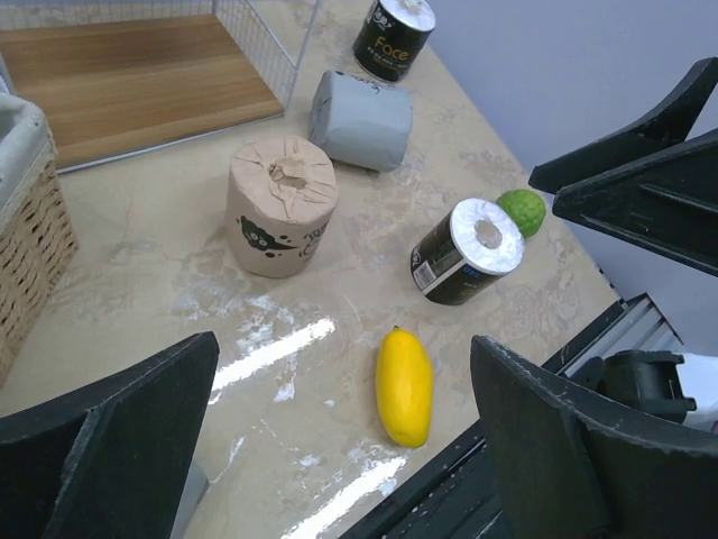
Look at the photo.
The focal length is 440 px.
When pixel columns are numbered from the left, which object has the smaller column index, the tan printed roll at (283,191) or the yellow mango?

the tan printed roll

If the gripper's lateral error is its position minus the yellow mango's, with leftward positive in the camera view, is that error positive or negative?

positive

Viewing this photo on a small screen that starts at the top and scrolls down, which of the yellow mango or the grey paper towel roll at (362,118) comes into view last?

the yellow mango

